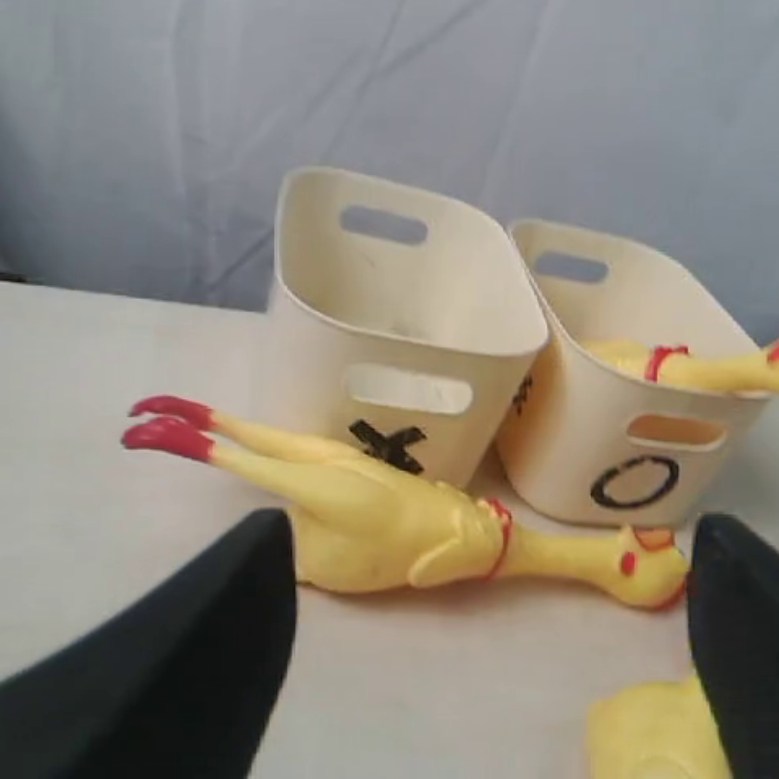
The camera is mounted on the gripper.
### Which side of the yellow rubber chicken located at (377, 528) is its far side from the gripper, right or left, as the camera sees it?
Left.

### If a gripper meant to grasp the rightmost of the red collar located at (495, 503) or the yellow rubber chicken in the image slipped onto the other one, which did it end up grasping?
The yellow rubber chicken.

